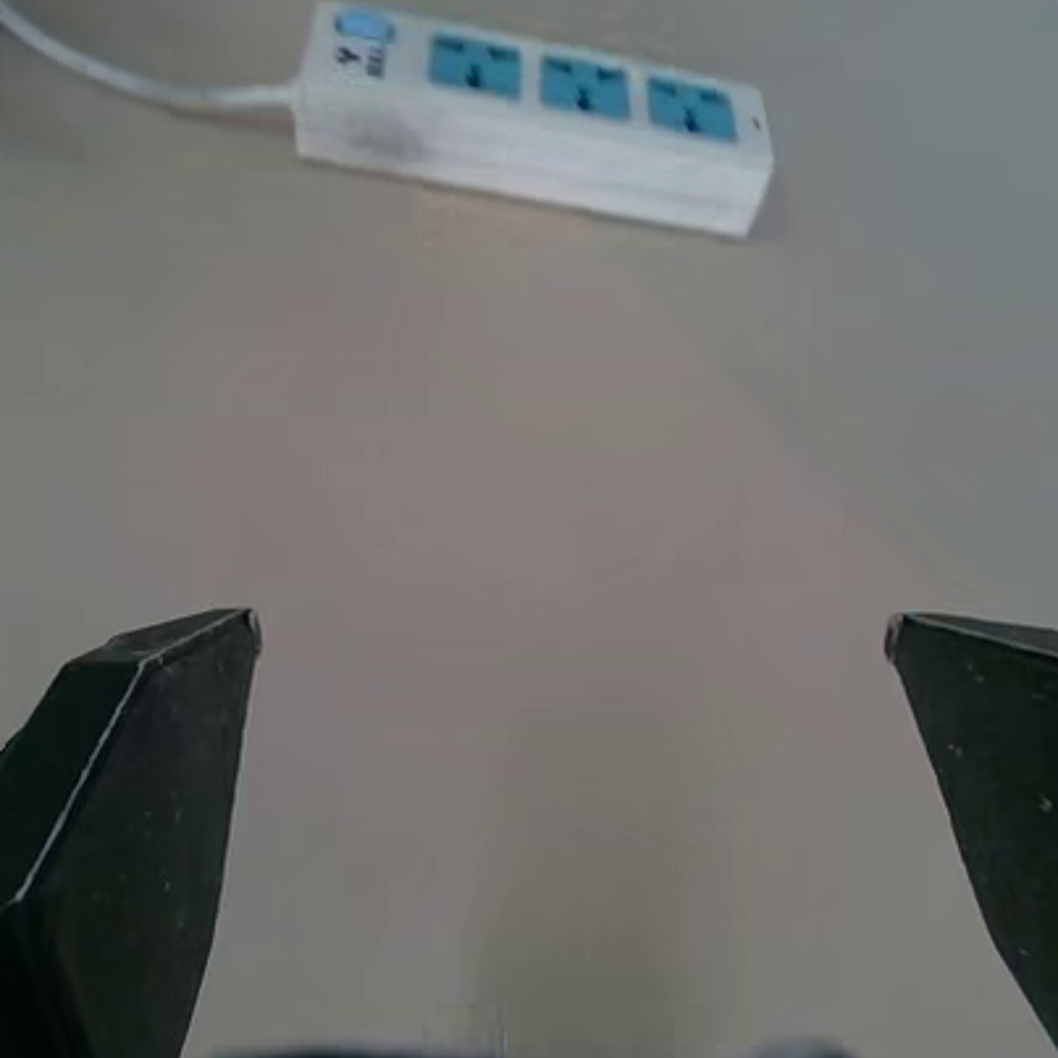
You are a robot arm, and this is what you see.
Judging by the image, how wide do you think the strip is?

6.1 centimeters.

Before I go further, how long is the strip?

17.9 centimeters.

